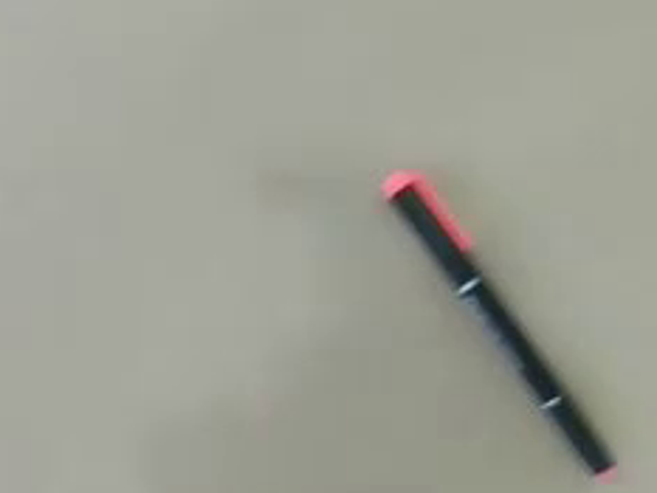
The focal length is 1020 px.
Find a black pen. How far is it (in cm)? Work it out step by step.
Location: (413, 195)
Edge pixels: (394, 172), (613, 472)
Size in pixels = √((613 - 394)² + (472 - 172)²) = 371 px
Physical size ≈ 13.6 cm
Distance = focal length · physical size / size in pixels = 1020 · 13.6 / 371 = 37.4 cm
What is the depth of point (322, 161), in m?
0.378
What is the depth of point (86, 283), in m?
0.394
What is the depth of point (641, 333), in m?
0.370
